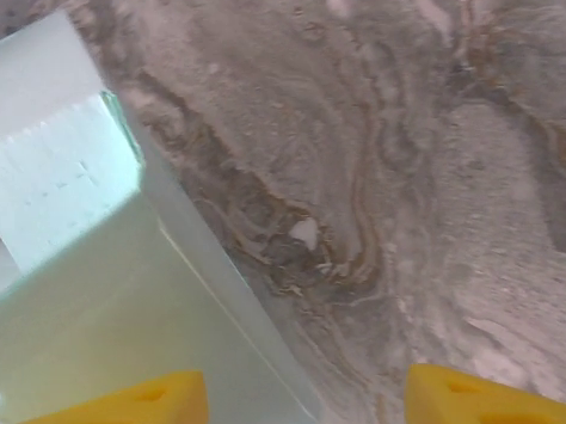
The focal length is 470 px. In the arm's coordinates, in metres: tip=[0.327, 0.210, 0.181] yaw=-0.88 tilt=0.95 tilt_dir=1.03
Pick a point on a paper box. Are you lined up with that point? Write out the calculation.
Paper box: pixel (142, 307)
Spot straight below the gripper: (447, 406)
Offset right in the image ~ -0.024 m
Offset up in the image ~ 0.015 m
Image right, in the arm's axes = (cos(yaw), sin(yaw)) = (cos(-0.88), sin(-0.88)) = (0.637, -0.771)
Image up, in the arm's axes = (-sin(yaw), cos(yaw)) = (0.771, 0.637)
Move = offset right * image right + offset up * image up = -0.024 * (0.637, -0.771) + 0.015 * (0.771, 0.637) = (-0.004, 0.028) m
Goal = tip + move = (0.327, 0.210) + (-0.004, 0.028) = (0.323, 0.238) m
Length of the move = sqrt((-0.004)**2 + 0.028**2) = 0.028 m
Lined up (within 0.02 m)? 0.028 >= 0.02, so no
